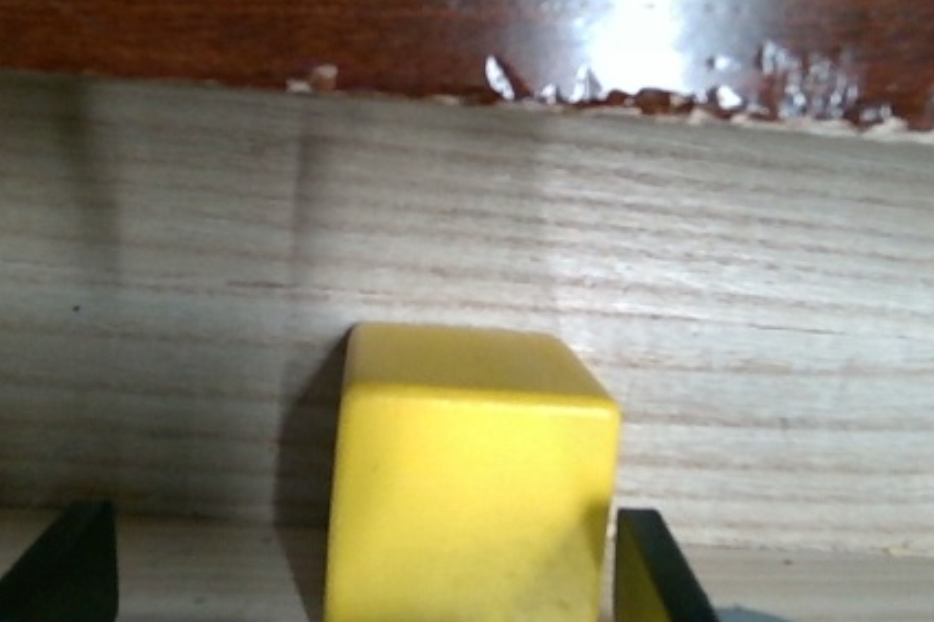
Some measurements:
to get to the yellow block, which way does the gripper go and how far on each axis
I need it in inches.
right: 0.8, up: 0.9, back: 0.5
